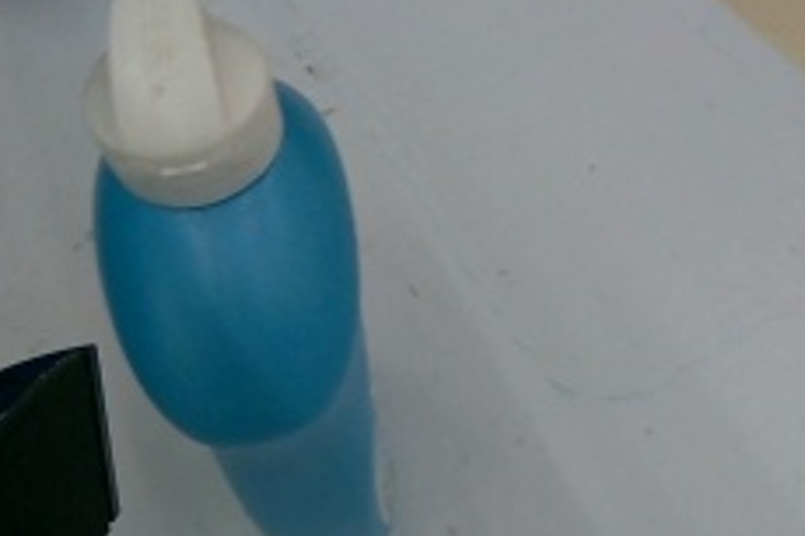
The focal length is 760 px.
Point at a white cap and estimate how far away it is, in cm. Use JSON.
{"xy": [180, 92], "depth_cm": 12.1}
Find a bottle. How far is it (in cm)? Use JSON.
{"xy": [225, 239], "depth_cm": 13.6}
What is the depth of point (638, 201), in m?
0.342
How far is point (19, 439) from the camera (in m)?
0.076
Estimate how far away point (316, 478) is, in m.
0.198
